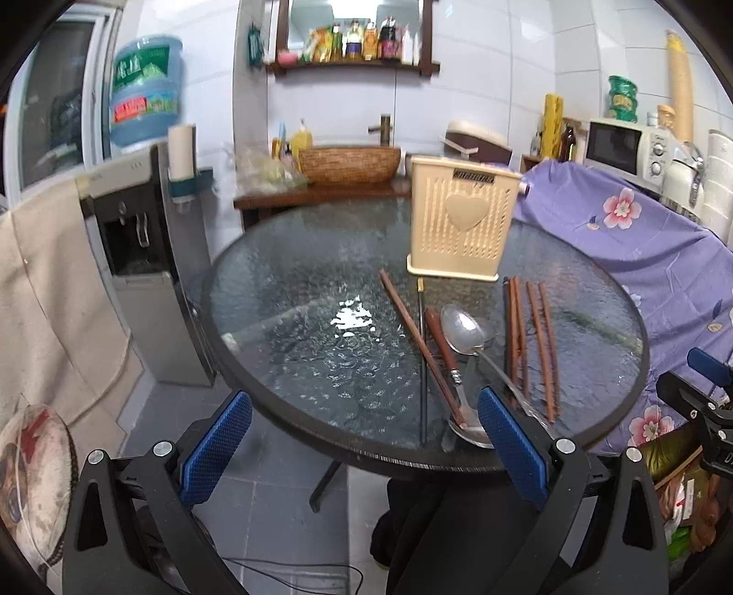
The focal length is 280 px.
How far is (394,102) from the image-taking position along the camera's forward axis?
3.410ft

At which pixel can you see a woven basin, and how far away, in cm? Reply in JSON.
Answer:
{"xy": [348, 163], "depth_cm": 82.6}

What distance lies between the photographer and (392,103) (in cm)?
104.1

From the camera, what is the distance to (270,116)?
1042 mm

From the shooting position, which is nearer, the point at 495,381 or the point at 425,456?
the point at 425,456

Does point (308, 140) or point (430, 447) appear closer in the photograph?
point (430, 447)

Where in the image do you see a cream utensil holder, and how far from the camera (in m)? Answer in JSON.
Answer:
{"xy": [461, 229], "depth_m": 0.338}

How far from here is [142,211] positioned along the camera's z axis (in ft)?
2.003

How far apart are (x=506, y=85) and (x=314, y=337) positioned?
153.9 centimetres

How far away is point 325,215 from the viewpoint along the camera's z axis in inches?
24.82

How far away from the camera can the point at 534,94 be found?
95.2cm

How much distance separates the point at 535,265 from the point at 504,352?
0.888ft

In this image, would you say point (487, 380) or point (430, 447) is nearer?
point (430, 447)

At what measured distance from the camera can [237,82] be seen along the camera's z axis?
0.670 meters

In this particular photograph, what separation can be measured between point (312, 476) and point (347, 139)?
1.375 m

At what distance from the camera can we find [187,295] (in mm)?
815

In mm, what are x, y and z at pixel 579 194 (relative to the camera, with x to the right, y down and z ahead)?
(813, -431, 773)

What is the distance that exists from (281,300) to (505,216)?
11.93 inches

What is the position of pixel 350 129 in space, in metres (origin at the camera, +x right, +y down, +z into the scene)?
(-0.073, -0.824, 1.111)

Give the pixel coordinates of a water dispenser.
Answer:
(138,256)

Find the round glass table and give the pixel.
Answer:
(293, 311)
